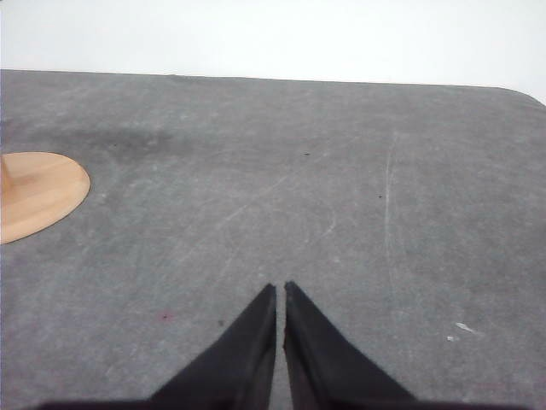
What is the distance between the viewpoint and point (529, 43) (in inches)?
24.81

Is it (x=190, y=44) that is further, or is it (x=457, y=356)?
(x=190, y=44)

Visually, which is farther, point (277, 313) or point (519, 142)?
point (519, 142)

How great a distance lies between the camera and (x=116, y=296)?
0.27 meters

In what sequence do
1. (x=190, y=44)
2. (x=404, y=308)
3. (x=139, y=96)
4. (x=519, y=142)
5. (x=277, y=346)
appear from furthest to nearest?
1. (x=190, y=44)
2. (x=139, y=96)
3. (x=519, y=142)
4. (x=404, y=308)
5. (x=277, y=346)

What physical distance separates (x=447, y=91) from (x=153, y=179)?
0.51 metres

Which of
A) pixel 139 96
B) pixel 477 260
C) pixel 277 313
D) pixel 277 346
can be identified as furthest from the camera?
pixel 139 96

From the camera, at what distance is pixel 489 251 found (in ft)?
1.03

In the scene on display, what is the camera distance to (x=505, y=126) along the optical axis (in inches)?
21.01

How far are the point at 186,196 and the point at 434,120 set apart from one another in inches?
14.57

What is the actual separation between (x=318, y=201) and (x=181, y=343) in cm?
18.7

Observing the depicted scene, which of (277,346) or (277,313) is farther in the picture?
(277,346)

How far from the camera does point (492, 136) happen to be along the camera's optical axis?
507 millimetres

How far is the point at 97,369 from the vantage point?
0.726ft

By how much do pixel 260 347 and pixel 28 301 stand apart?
24.5 centimetres

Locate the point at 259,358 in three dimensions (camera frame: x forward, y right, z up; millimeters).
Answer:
(80, -4, -32)

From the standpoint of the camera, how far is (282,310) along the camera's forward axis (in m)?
0.11

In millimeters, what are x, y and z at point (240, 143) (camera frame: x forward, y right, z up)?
(472, -49, 74)

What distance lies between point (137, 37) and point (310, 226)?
52.5cm

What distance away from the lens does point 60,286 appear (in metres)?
0.27

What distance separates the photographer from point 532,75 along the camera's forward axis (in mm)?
657

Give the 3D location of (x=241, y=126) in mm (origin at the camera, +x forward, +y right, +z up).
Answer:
(516, -53, 103)

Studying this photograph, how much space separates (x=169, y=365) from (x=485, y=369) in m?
0.18
